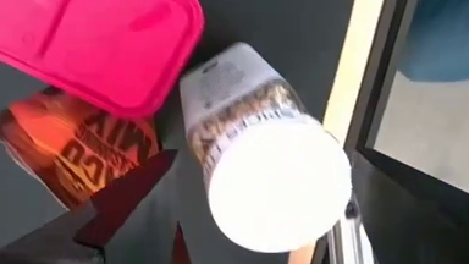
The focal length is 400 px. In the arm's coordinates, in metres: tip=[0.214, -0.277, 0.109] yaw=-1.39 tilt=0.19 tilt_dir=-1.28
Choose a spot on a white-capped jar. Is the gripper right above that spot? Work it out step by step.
White-capped jar: at (275, 163)
Going straight down, the gripper lands at: (256, 158)
Offset right in the picture: about 0.006 m
Offset up in the picture: about -0.002 m
Picture right, in the arm's axes = (cos(yaw), sin(yaw)) = (cos(-1.39), sin(-1.39)) = (0.180, -0.984)
Picture up, in the arm's axes = (-sin(yaw), cos(yaw)) = (0.984, 0.180)
Move = offset right * picture right + offset up * picture up = 0.006 * (0.180, -0.984) + (-0.002) * (0.984, 0.180) = (-0.001, -0.006) m
New position = tip + move = (0.214, -0.277) + (-0.001, -0.006) = (0.213, -0.283) m
Distance to move = sqrt((-0.001)^2 + (-0.006)^2) = 0.006 m
Lined up (within 0.02 m)? 0.006 < 0.02, so yes
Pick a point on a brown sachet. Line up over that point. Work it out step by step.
Brown sachet: at (77, 146)
Going straight down, the gripper lands at: (256, 158)
Offset right in the picture: about -0.055 m
Offset up in the picture: about -0.004 m
Picture right, in the arm's axes = (cos(yaw), sin(yaw)) = (cos(-1.39), sin(-1.39)) = (0.180, -0.984)
Picture up, in the arm's axes = (-sin(yaw), cos(yaw)) = (0.984, 0.180)
Move = offset right * picture right + offset up * picture up = -0.055 * (0.180, -0.984) + (-0.004) * (0.984, 0.180) = (-0.014, 0.053) m
New position = tip + move = (0.214, -0.277) + (-0.014, 0.053) = (0.200, -0.224) m
Distance to move = sqrt((-0.014)^2 + 0.053^2) = 0.055 m
Already lined up (within 0.02 m)? 0.055 >= 0.02, so no
